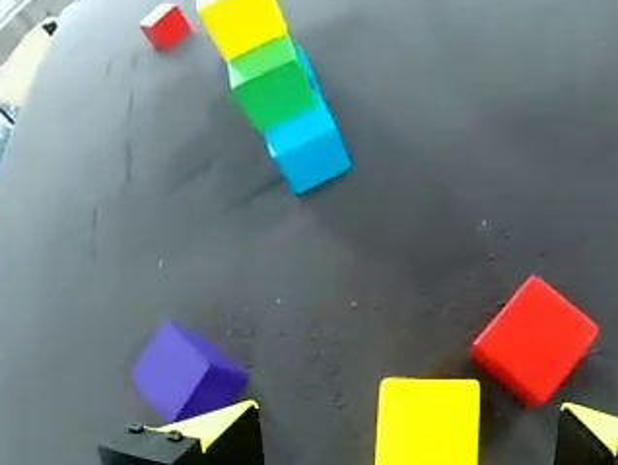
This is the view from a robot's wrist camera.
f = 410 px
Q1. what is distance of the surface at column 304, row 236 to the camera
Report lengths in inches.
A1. 7.4

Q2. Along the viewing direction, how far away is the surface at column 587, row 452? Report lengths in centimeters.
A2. 6.7

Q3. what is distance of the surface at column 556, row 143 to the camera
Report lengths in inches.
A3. 6.5

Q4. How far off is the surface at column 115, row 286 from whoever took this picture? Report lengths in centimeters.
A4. 21.8

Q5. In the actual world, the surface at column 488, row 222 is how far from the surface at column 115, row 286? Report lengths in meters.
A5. 0.200

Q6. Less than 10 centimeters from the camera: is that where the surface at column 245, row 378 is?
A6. no

